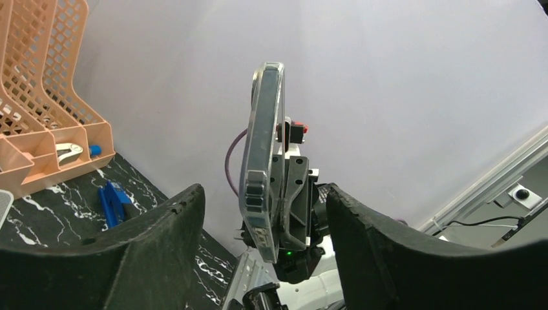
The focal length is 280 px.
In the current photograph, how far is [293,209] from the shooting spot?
27.8 centimetres

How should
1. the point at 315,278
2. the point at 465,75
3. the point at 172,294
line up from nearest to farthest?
the point at 172,294
the point at 315,278
the point at 465,75

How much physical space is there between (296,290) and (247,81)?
1.620ft

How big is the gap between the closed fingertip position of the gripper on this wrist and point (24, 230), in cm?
48.9

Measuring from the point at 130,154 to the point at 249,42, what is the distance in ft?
1.473

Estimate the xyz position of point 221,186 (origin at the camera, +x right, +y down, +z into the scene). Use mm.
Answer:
(-131, 80, 781)

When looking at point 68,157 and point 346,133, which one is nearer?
point 68,157

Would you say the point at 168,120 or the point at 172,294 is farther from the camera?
the point at 168,120

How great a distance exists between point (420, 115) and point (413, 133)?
45 mm

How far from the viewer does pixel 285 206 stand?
230mm

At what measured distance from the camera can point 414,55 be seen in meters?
0.653

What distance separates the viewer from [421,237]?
0.078m

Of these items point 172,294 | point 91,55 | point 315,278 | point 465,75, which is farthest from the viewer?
point 91,55

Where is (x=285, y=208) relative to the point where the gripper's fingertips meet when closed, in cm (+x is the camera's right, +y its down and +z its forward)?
(1.6, 2.3, 7.8)

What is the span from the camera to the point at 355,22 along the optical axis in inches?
25.71

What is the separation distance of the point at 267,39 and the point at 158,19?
288 millimetres

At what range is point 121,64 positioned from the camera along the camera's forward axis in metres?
0.744

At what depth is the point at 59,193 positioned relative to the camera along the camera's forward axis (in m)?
0.532

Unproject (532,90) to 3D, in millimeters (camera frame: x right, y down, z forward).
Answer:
(610, -157, 640)

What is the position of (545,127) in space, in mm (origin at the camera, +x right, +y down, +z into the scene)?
(653, -71, 652)

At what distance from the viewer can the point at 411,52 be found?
653 millimetres

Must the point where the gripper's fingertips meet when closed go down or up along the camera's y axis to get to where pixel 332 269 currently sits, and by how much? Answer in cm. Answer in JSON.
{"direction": "down", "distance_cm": 19.5}

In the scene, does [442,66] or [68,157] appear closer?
[68,157]

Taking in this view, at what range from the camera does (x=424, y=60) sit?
2.142 ft

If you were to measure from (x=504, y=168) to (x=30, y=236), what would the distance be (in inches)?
38.62

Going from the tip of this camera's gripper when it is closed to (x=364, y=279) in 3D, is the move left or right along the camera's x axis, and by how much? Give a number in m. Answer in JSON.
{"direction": "right", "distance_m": 0.033}

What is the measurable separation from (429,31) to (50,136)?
82.2 cm
